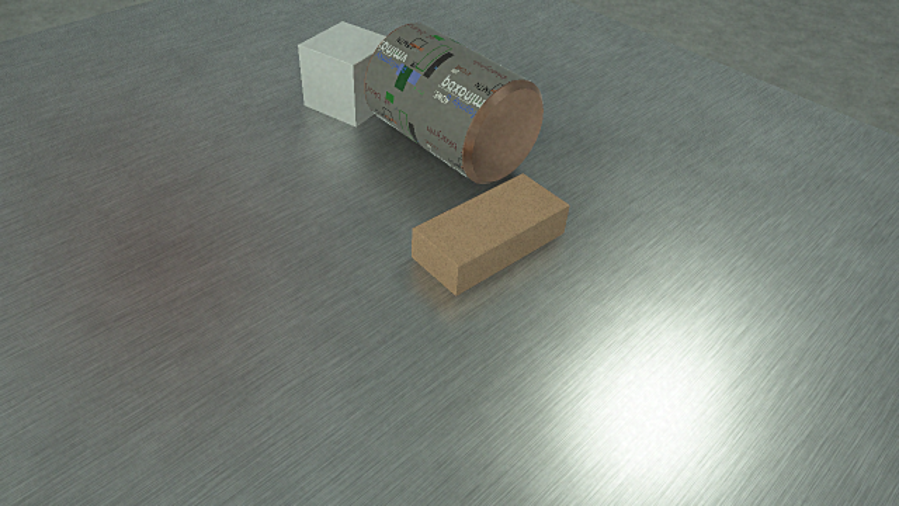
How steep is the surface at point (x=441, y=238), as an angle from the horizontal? about 0°
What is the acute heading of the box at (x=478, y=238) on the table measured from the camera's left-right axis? about 40°
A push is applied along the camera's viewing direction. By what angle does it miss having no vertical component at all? about 43°
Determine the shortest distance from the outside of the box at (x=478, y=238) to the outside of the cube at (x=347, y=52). about 13.7 cm
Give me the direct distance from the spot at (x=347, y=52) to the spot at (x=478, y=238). about 19.1 cm
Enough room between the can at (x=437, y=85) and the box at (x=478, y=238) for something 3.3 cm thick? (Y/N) N
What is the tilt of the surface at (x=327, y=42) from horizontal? about 0°
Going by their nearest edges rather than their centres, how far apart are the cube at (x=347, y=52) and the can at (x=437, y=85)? about 0.8 cm
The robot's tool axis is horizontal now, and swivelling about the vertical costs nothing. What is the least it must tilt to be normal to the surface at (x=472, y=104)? about 48°
